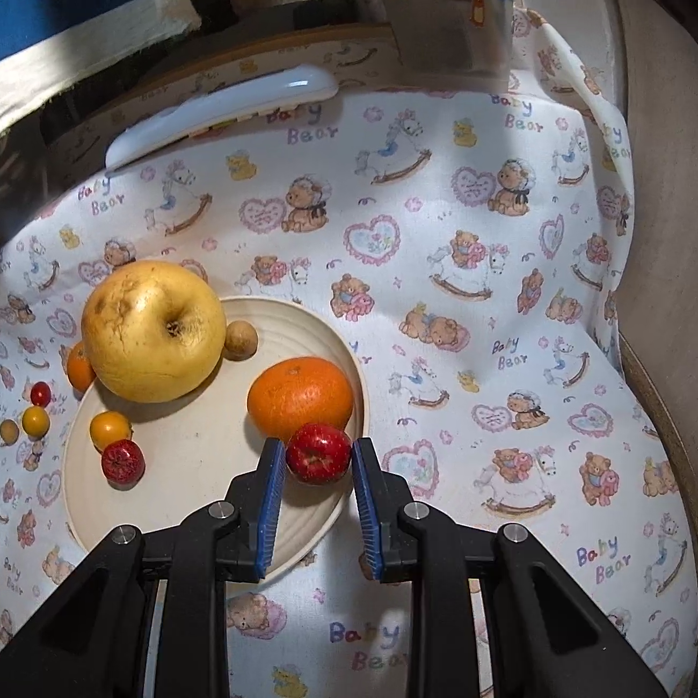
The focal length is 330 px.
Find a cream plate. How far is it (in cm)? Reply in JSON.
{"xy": [211, 484], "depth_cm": 16.1}
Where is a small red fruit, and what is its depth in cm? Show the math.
Position in the image: (319, 452)
Opposite edges: (316, 484), (321, 424)
Size in pixels = sqrt((321 - 316)**2 + (484 - 424)**2) = 60 px
Actual size ~ 2.3 cm
Distance from the camera = focal length * actual size / size in pixels = 330 * 2.3 / 60 = 12.6 cm
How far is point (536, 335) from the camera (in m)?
0.212
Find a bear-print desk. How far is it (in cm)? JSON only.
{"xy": [479, 269], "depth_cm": 18.4}
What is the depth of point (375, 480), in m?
0.093
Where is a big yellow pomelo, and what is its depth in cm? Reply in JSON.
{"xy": [154, 331], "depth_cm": 15.3}
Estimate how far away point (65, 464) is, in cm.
15.6
